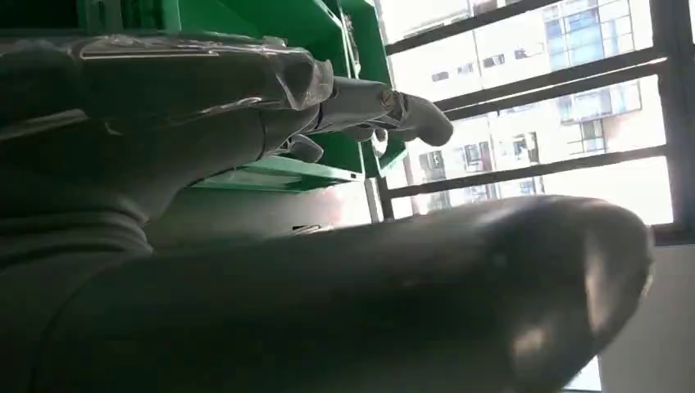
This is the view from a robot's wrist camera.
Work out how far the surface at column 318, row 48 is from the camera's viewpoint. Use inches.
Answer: 24.1 in
